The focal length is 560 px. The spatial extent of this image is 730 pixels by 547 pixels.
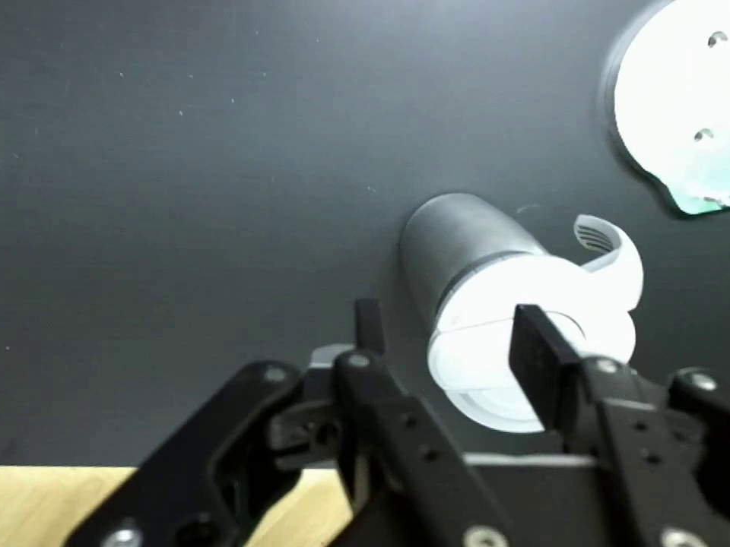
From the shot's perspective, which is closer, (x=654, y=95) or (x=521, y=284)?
(x=521, y=284)

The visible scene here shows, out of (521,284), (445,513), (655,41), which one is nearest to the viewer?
(445,513)

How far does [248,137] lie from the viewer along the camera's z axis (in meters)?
0.468

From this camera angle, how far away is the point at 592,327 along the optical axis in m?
0.258

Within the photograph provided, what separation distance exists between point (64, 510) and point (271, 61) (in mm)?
1444

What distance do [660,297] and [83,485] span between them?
1.445 meters

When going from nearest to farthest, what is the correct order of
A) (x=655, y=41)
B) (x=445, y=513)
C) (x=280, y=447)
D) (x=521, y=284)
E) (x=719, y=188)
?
(x=445, y=513) → (x=280, y=447) → (x=521, y=284) → (x=655, y=41) → (x=719, y=188)

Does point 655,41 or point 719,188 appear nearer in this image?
point 655,41

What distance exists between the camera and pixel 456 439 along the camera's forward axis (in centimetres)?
54.4

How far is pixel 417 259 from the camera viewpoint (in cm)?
38.6

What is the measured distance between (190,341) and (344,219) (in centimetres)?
18.4

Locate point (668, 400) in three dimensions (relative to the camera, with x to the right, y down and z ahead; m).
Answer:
(0.066, 0.028, 0.124)

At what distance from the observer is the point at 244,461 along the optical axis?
0.097 meters

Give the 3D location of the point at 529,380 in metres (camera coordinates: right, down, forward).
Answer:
(0.045, 0.029, 0.153)

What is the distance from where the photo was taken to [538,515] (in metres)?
0.085

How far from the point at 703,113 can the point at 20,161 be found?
1.846 feet

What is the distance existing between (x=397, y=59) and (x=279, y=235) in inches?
6.93

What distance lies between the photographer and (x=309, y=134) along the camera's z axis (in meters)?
0.467

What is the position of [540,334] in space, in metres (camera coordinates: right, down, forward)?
(0.045, 0.016, 0.146)

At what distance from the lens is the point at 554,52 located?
451 millimetres

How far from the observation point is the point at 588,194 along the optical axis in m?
0.479

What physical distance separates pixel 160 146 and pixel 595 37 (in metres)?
0.365

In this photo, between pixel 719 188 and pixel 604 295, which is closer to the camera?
pixel 604 295
